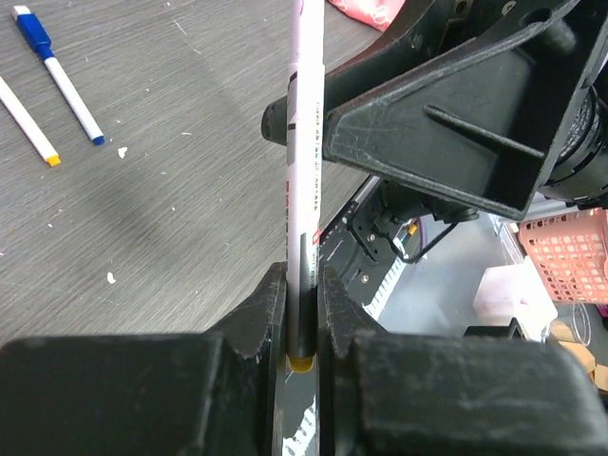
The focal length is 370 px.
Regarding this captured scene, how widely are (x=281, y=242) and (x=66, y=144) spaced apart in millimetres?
216

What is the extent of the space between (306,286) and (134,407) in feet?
0.285

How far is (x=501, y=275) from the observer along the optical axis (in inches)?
26.01

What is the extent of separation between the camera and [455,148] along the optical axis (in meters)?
0.128

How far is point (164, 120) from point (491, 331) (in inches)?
21.53

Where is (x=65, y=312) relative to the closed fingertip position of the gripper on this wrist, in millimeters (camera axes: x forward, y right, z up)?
(117, -171, -43)

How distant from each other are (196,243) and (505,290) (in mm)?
527

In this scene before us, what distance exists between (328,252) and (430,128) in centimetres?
33.3

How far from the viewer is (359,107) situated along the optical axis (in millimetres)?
105

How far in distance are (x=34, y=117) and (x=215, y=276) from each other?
19.0 cm

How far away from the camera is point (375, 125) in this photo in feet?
0.362

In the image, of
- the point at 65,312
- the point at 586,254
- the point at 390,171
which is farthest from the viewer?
the point at 586,254

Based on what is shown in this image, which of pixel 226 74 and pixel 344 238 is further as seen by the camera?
pixel 344 238

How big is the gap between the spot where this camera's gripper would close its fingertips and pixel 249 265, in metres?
0.232

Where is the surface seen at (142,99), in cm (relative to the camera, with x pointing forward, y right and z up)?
(33.4, -14.7, 11.8)

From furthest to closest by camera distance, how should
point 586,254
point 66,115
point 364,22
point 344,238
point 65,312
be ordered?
point 586,254, point 364,22, point 344,238, point 66,115, point 65,312

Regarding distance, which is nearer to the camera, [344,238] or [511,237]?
[344,238]

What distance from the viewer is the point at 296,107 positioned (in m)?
0.101

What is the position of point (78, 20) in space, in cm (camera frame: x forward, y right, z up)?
(31.1, -19.1, 17.7)

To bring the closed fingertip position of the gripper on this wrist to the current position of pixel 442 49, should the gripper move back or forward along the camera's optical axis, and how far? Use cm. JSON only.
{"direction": "forward", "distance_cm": 2.3}

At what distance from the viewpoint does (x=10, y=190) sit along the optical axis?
0.260 m

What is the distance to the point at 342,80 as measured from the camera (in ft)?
0.491

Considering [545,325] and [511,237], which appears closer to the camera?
[545,325]

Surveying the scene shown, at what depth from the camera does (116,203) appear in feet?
0.996

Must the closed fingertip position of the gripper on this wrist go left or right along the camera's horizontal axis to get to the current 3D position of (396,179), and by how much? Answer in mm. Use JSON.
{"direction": "right", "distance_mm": 32}

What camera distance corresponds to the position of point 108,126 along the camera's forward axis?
311mm

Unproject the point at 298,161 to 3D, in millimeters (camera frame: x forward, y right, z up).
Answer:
(102, -1, 19)
